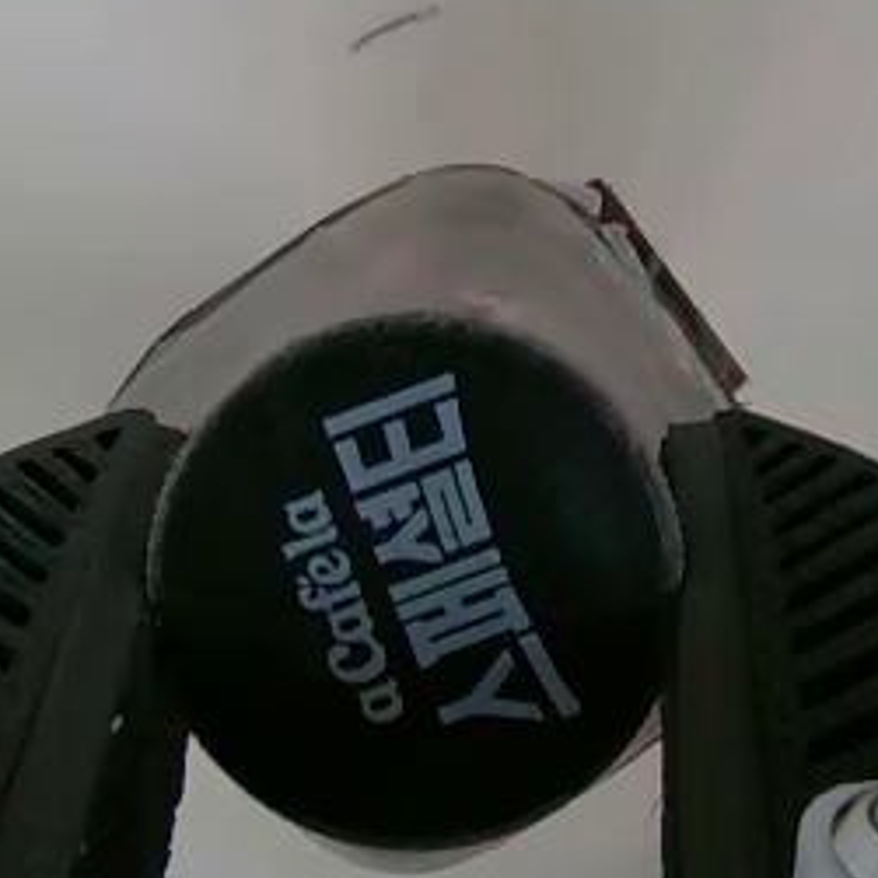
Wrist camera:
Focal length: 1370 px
In reality, the black cap @ (414, 575) is 1.5 inches wide.
The black cap @ (414, 575) is at a depth of 4.0 inches.
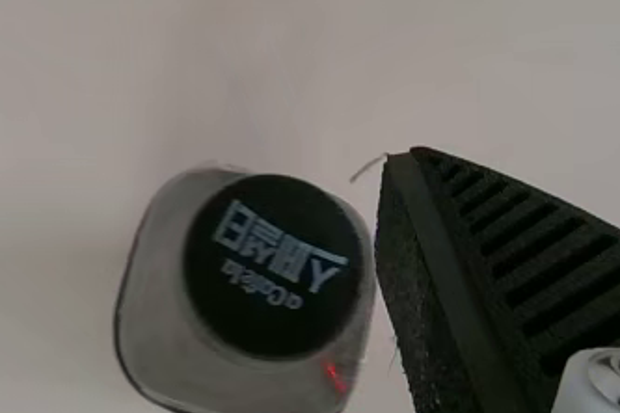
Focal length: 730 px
The black cap @ (272, 253) is at a depth of 5.8 inches.
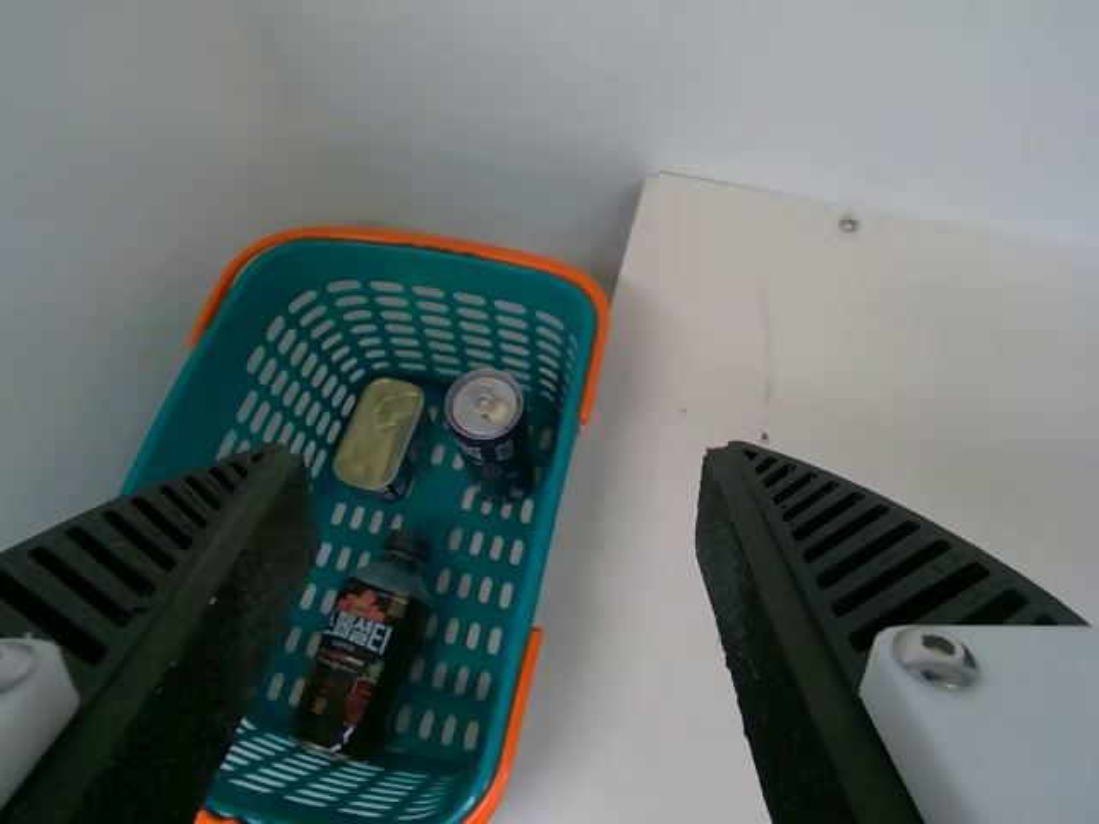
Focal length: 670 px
The basket @ (321, 309) is at a depth of 21.6 inches.
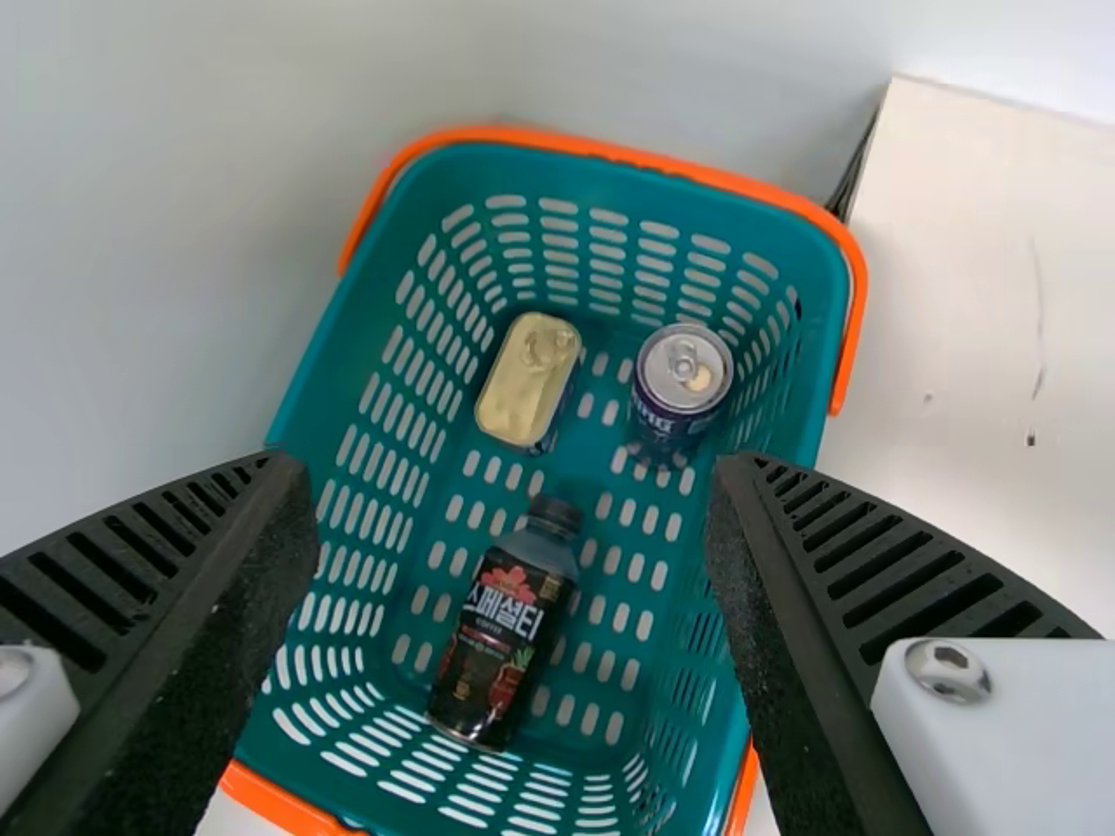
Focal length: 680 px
The black cap @ (551, 509) is at a depth of 18.4 inches.
